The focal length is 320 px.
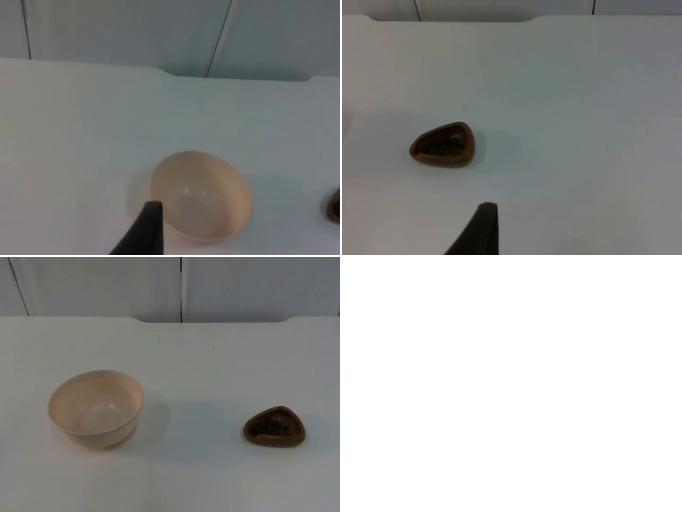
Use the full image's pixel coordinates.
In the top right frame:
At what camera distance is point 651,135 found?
0.490m

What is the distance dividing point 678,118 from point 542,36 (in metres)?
0.313

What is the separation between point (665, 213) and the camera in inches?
16.10

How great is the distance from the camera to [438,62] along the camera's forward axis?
63.9 centimetres

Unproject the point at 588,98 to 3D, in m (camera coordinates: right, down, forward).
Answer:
(0.130, -0.065, 0.549)

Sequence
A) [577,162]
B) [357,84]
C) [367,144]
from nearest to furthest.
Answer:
[577,162]
[367,144]
[357,84]

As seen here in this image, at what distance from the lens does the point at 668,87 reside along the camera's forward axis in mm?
553

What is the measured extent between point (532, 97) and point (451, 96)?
0.144 meters

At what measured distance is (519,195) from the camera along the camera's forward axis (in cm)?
43.8

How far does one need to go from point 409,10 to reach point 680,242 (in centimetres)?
70.1

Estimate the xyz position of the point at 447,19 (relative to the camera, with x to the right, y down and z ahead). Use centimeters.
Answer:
(-14.7, -27.4, 75.8)

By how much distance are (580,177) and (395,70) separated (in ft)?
1.348

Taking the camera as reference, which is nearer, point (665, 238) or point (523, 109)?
point (665, 238)

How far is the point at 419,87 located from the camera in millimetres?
592

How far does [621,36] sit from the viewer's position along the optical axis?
0.659 metres

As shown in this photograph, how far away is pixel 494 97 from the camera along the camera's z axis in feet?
1.856

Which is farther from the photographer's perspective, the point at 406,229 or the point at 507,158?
the point at 507,158
